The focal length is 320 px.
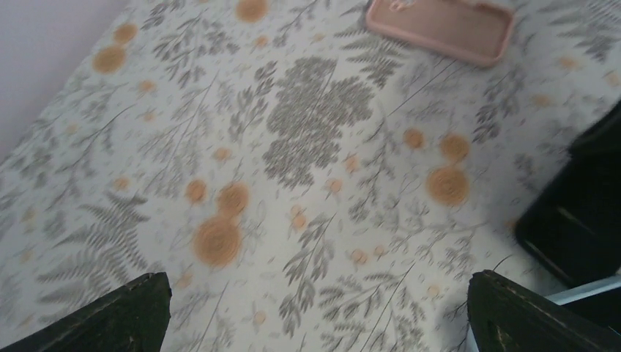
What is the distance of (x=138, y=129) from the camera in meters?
0.340

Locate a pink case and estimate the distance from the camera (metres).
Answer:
(439,26), 0.353 metres

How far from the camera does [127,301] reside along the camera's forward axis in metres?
0.076

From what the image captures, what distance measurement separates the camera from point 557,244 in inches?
10.41

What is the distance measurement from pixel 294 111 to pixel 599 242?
29.4cm

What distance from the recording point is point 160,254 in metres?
0.294

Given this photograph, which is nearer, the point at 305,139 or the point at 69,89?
the point at 305,139

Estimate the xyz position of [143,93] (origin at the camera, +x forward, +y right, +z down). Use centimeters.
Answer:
(35.6, -19.0, -9.2)

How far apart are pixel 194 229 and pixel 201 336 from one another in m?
0.093

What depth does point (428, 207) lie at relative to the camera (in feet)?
0.952

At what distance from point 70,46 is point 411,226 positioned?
1.417 feet

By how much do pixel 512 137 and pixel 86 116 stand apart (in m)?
0.451

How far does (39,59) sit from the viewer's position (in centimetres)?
34.5

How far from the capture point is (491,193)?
29.0 cm

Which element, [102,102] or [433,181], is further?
[102,102]

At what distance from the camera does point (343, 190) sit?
30.1 cm

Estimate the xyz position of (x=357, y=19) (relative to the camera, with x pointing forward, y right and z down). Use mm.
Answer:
(369, 54, -182)

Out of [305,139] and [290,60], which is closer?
[305,139]
